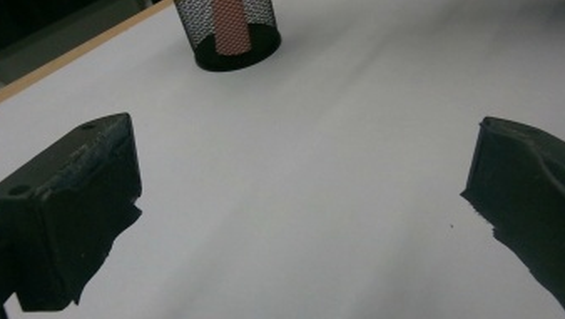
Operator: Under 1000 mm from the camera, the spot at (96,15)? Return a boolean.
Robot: false
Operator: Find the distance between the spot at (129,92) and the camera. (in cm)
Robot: 32.3 cm
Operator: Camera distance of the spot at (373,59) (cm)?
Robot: 28.6 cm
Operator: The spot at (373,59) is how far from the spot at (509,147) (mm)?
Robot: 222 mm
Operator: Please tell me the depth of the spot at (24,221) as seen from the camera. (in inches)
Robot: 2.4 in
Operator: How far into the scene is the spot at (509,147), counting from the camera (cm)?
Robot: 8.0 cm
